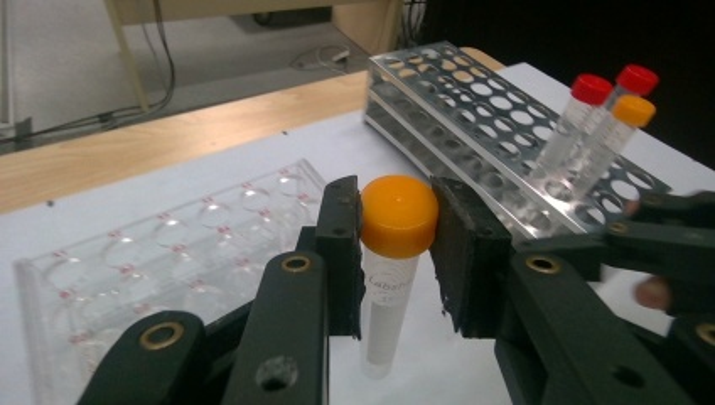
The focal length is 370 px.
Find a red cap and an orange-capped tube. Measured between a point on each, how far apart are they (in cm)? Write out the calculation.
Red cap: at (592, 88), depth: about 22.3 cm
Orange-capped tube: at (398, 198), depth: about 9.9 cm
Offset in the image plane: about 15.0 cm
Depth offset = 22.3 - 9.9 = 12.4 cm
Distance = sqrt(offset in the image plane^2 + depth offset^2) = sqrt(15.0^2 + 12.4^2) = 19.5 cm
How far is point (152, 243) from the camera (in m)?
0.186
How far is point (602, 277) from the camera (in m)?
0.157
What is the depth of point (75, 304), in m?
0.161
